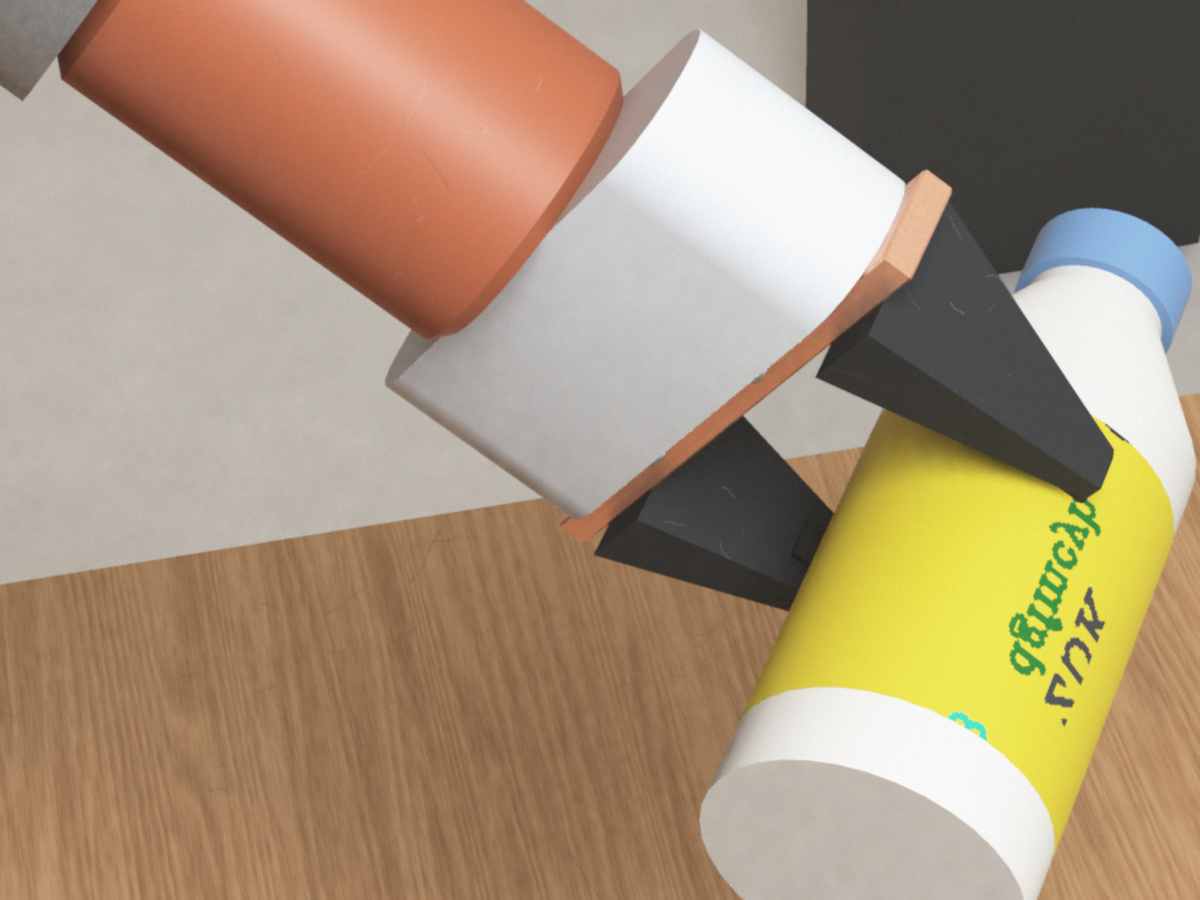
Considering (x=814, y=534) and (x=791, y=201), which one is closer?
(x=791, y=201)

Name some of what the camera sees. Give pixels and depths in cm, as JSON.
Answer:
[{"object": "bottle", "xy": [968, 619], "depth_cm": 58.5}]

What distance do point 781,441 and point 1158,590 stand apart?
1094 mm

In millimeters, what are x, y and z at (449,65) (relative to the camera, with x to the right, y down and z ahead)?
(-24, -61, 580)

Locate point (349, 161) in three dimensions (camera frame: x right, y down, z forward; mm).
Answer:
(-40, -46, 579)

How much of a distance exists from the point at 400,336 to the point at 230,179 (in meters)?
1.462

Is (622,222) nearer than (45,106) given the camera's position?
Yes

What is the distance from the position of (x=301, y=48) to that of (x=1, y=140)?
1654mm

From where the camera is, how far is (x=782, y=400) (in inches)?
78.85

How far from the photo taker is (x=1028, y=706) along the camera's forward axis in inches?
22.92

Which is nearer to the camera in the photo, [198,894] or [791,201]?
[791,201]

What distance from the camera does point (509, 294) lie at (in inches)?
23.66

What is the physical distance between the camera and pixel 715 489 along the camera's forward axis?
64.3 centimetres

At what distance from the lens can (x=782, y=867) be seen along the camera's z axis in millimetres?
596

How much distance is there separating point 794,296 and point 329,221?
0.076 meters

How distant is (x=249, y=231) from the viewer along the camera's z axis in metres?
2.123

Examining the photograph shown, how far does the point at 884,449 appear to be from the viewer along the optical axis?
620 millimetres

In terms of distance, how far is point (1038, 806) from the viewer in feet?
1.901
